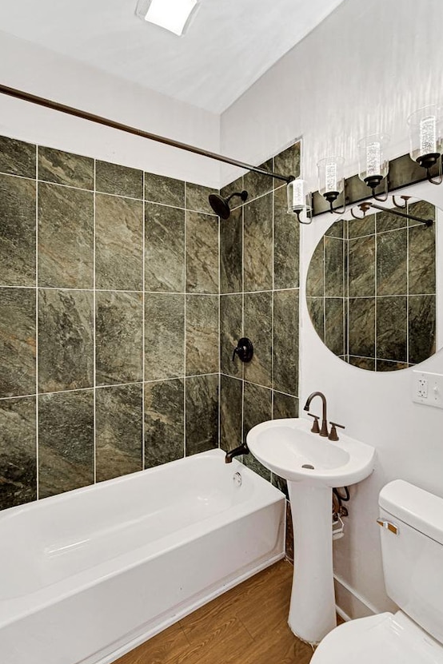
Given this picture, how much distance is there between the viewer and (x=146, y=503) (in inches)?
87.6

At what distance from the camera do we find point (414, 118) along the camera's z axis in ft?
3.90

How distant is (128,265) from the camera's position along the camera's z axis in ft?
7.05

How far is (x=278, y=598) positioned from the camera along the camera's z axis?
1.74m

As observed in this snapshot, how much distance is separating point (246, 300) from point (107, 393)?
1056 mm

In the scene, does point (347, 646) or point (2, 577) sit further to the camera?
point (2, 577)

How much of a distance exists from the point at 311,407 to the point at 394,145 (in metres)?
1.27

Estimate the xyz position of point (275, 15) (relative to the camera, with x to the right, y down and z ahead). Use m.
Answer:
(0.26, -1.55, 1.61)

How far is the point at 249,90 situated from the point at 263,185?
2.19ft

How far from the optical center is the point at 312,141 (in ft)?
5.65

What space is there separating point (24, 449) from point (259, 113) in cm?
240

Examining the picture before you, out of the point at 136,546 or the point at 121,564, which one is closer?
the point at 121,564

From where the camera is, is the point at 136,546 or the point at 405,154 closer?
the point at 405,154

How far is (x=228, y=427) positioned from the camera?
8.23 ft

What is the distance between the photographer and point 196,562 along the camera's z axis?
1629 millimetres

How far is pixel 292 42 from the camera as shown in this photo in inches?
70.2

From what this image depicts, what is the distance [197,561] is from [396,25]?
246 cm

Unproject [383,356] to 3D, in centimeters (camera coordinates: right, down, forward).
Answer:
(69, 10, 143)

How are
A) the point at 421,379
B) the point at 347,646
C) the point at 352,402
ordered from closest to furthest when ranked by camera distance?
1. the point at 347,646
2. the point at 421,379
3. the point at 352,402

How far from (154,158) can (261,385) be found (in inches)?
63.9

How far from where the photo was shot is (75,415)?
205cm

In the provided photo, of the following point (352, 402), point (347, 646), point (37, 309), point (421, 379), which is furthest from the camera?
point (37, 309)

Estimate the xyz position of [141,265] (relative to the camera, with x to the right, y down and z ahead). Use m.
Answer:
(-0.51, -0.43, 2.19)
